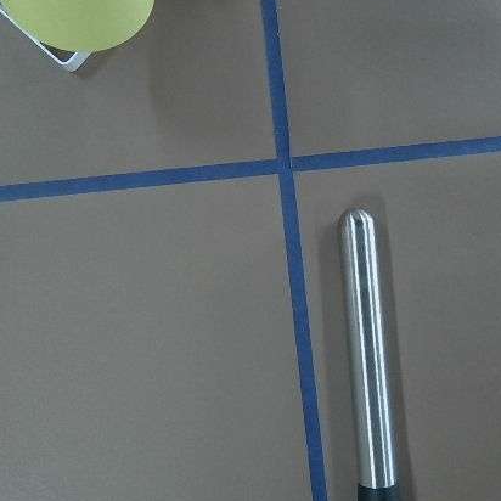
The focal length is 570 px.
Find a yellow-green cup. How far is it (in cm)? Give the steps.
Location: (73, 4)
Endpoints: (3, 6), (152, 6)
Size in the image = 152 - 3 = 149 px
Actual size ≈ 7.0 cm
Distance from the camera = focal length * actual size / size in the image = 570 * 7.0 / 149 = 26.8 cm
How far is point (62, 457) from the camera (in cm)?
36.5
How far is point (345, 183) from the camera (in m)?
0.370
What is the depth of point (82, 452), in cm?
36.5
